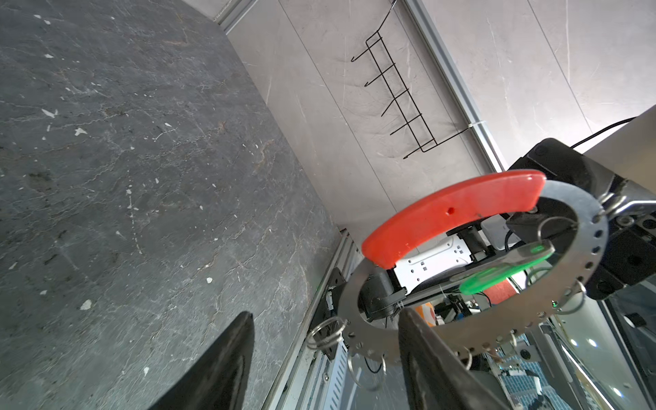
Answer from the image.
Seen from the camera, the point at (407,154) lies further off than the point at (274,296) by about 32.3 centimetres.
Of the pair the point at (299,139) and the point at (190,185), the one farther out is the point at (299,139).
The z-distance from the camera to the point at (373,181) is 73.5 centimetres.
